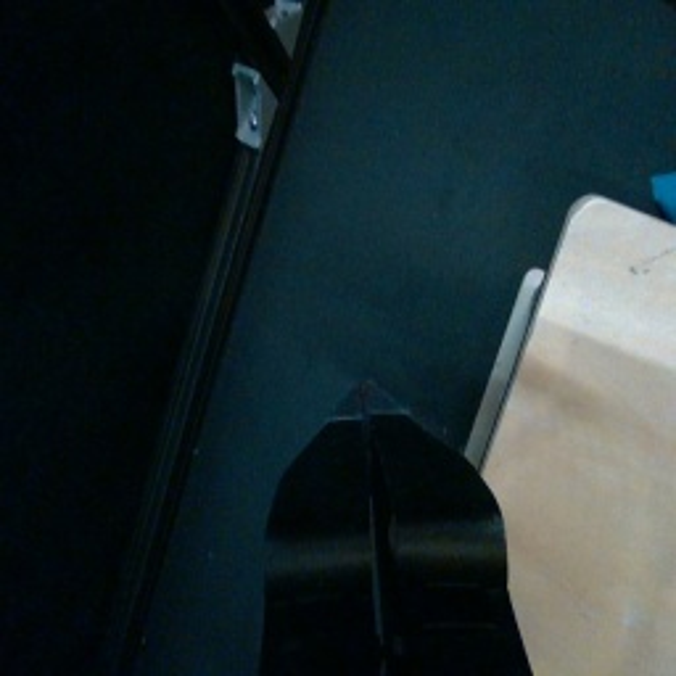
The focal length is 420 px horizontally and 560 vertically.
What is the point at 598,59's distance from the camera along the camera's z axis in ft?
0.803

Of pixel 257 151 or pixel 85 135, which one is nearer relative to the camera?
pixel 85 135

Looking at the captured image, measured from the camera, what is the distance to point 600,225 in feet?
0.451

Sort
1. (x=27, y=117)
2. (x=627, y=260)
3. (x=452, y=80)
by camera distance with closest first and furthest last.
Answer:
(x=627, y=260) → (x=27, y=117) → (x=452, y=80)

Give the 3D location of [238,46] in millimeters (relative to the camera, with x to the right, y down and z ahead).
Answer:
(-63, -140, 260)

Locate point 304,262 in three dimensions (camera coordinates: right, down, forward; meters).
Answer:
(-0.024, -0.041, 0.287)

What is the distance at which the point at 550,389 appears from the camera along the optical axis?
14.1cm

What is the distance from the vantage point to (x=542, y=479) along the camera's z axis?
0.141 meters

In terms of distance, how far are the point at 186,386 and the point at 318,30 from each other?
0.212 metres

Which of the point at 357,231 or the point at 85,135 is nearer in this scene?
the point at 85,135

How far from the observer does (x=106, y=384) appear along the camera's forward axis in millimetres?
252

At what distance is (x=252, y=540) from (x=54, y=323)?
161 mm

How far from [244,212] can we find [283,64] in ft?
0.261

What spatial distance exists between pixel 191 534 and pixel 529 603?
0.240 metres

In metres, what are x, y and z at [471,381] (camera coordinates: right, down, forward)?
(0.082, 0.019, 0.257)

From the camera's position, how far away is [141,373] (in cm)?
27.4

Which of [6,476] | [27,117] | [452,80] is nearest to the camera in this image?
[27,117]

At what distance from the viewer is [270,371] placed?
0.291 m

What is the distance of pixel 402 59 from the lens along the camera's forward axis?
0.275 metres

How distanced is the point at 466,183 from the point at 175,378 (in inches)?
8.82

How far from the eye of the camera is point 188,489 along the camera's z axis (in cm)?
30.4

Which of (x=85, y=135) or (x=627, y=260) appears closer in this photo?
(x=627, y=260)

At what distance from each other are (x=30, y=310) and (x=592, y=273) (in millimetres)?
244
